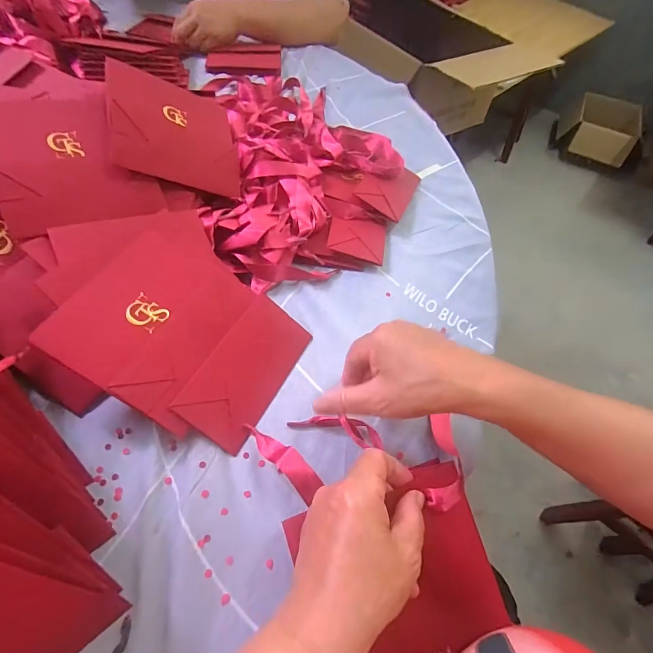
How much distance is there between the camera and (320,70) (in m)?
0.759

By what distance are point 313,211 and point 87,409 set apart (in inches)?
12.24

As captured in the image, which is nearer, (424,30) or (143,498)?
(143,498)

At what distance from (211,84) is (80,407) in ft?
2.061

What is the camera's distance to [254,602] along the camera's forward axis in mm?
268

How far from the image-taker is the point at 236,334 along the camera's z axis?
13.62 inches

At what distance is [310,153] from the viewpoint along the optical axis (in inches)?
20.55

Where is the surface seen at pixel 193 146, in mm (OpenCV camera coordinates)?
(-155, -211, 446)

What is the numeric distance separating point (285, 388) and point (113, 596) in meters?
0.194

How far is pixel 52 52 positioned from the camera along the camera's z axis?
2.045ft

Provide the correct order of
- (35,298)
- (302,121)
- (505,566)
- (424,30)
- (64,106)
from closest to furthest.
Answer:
(35,298)
(64,106)
(302,121)
(505,566)
(424,30)

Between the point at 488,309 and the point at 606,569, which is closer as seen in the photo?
the point at 488,309

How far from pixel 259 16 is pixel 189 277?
726mm

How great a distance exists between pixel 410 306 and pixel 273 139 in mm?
319

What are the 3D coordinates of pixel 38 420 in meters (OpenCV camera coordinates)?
(-0.208, 0.068, 0.276)

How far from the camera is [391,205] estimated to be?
49.9cm

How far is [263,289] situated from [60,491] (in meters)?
0.252

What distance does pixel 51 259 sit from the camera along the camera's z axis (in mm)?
344

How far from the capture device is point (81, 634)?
24.7 cm

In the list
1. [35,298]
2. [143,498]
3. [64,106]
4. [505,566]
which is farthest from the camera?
[505,566]

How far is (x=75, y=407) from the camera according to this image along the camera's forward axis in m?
0.325

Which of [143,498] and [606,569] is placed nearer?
[143,498]

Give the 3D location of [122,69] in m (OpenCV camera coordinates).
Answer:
(-0.228, -0.288, 0.428)
